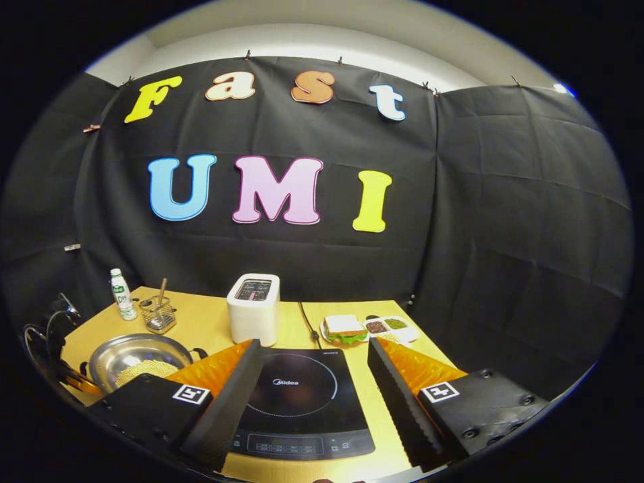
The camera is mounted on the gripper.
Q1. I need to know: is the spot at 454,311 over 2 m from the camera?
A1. nope

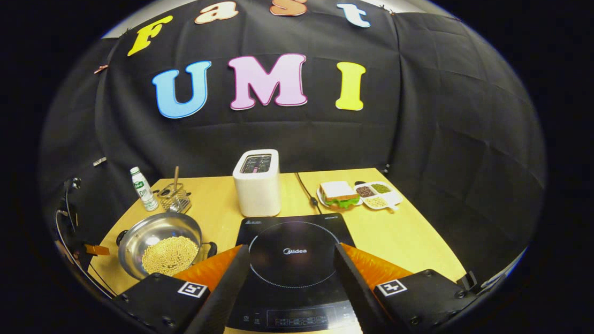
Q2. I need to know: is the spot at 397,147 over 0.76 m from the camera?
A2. yep

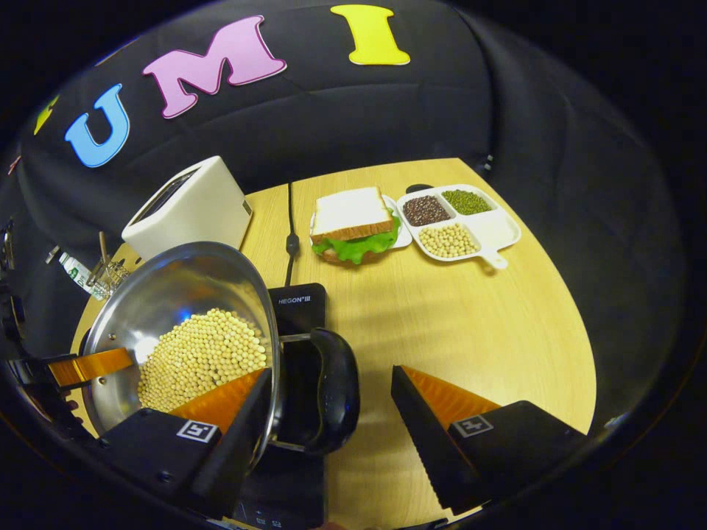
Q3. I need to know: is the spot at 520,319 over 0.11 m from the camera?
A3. yep

